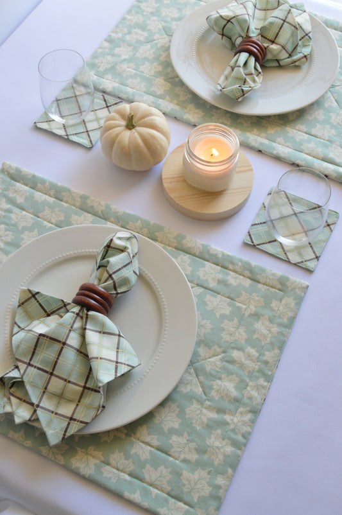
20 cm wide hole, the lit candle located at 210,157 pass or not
yes

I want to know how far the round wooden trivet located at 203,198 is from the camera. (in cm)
The depth is 97.7 cm.

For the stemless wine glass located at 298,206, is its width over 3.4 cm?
yes

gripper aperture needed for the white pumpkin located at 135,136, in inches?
Roughly 3.8 in.

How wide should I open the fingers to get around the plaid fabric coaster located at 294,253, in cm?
The plaid fabric coaster located at 294,253: about 10.7 cm.

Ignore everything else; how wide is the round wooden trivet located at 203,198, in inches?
roughly 4.8 in

